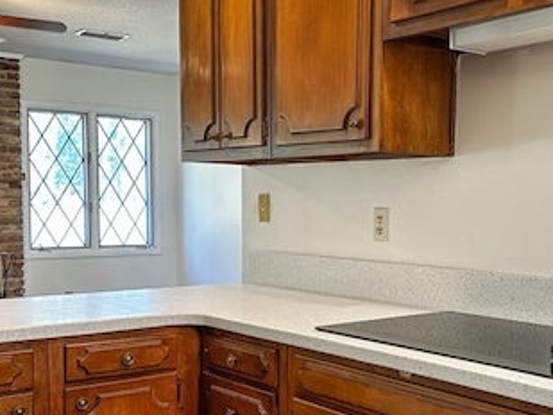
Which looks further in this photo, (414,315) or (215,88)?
(215,88)

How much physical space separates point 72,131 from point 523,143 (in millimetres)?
5716

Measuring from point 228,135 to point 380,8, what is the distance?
0.85 m

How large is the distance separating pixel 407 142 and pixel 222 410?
985 millimetres

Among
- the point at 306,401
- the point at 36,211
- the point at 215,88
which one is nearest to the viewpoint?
the point at 306,401

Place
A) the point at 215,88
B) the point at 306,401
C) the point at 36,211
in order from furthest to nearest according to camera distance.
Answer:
the point at 36,211, the point at 215,88, the point at 306,401

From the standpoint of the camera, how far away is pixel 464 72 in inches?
96.2

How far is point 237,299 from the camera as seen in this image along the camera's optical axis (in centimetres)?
276

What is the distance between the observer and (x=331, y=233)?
117 inches

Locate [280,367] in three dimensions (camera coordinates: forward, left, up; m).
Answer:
(2.15, -0.01, -0.44)

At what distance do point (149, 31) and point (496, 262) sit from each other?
13.8 ft

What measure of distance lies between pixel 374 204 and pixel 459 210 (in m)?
0.40

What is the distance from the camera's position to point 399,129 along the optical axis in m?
2.36

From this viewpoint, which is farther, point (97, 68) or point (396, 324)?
point (97, 68)

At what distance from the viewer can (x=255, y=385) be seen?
2.25 m

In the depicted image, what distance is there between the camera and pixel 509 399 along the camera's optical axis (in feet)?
4.96

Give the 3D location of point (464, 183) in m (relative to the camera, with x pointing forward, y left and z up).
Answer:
(2.44, -0.59, 0.08)

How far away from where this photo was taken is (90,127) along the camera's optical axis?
291 inches

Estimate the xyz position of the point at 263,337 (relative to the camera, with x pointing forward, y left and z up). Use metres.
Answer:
(2.19, 0.03, -0.36)

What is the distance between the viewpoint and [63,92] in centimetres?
722

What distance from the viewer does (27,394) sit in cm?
221

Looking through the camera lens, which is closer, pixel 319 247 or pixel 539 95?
pixel 539 95

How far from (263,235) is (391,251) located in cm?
77
